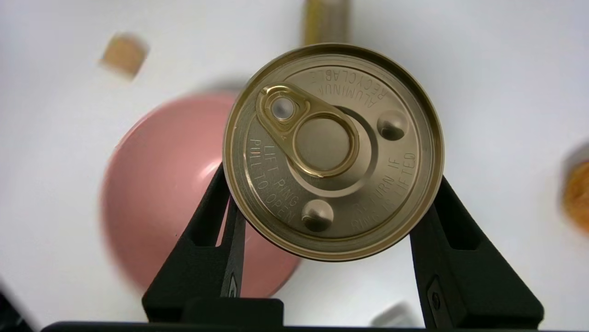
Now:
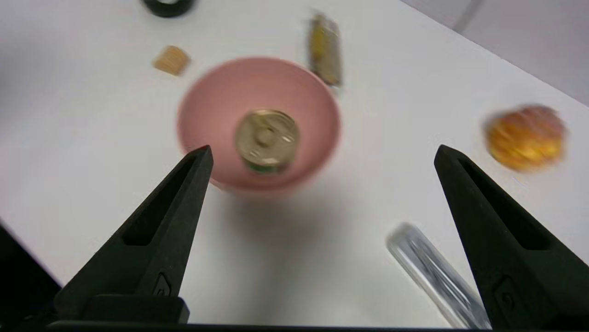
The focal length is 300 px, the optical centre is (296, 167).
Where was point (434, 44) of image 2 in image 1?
out of view
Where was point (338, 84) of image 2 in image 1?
hidden
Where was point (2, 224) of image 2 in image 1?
out of view
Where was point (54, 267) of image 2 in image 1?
[34, 307]
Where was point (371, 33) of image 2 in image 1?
out of view
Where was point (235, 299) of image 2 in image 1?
out of view
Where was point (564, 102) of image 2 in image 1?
out of view
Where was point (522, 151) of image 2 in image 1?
out of view
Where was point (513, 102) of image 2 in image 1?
out of view
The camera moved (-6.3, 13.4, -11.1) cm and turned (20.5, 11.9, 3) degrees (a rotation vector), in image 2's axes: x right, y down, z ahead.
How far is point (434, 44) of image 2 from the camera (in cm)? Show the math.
In image 1: out of view, so can't triangulate
Estimated depth ≈ 45.9 cm
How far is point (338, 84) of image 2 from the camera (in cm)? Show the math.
In image 1: hidden, so can't triangulate
Estimated depth ≈ 39.2 cm
